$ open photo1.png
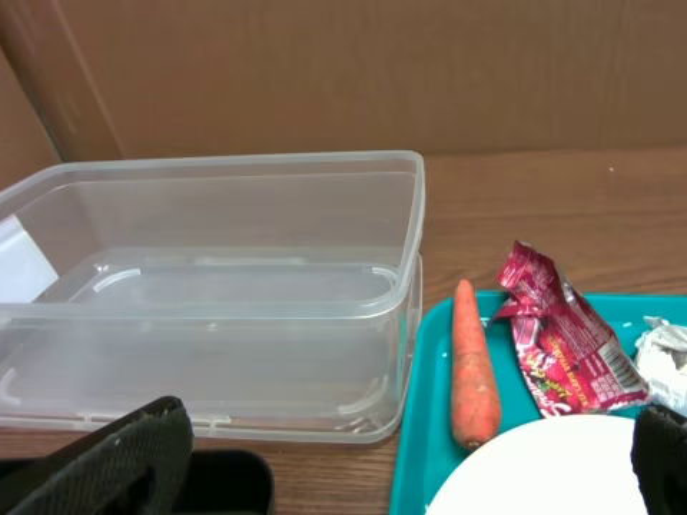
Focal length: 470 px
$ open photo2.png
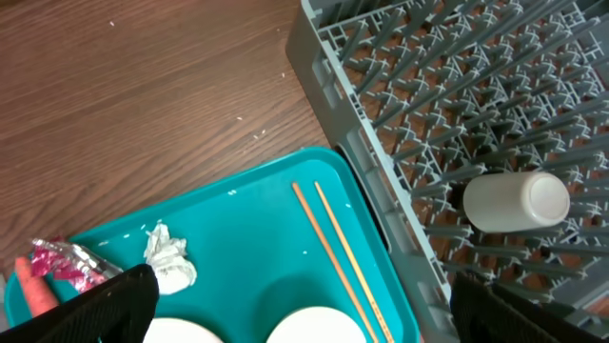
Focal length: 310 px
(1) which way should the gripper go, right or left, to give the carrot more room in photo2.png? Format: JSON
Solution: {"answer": "right"}
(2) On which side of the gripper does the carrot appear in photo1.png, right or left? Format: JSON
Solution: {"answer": "right"}
